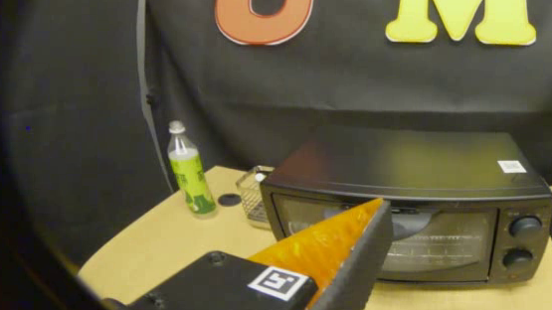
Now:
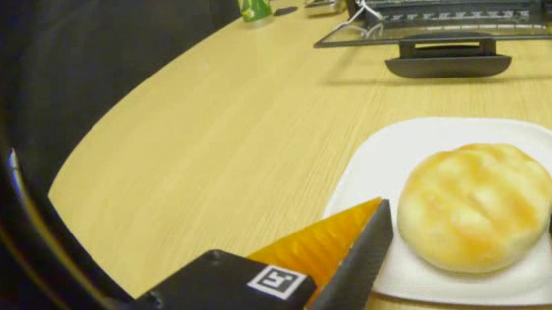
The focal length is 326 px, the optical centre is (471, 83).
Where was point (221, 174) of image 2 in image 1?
out of view
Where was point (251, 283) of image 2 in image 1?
on the gripper
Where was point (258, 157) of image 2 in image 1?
out of view
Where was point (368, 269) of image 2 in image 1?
on the gripper
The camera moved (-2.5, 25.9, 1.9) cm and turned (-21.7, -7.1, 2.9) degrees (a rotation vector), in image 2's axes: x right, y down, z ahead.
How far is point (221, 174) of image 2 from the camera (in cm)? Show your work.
Match in image 1: out of view, so can't triangulate
Depth by eye ≈ 18.1 cm
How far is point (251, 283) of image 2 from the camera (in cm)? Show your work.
Match in image 1: it moves with the camera, so can't triangulate
Depth by eye ≈ 5.6 cm
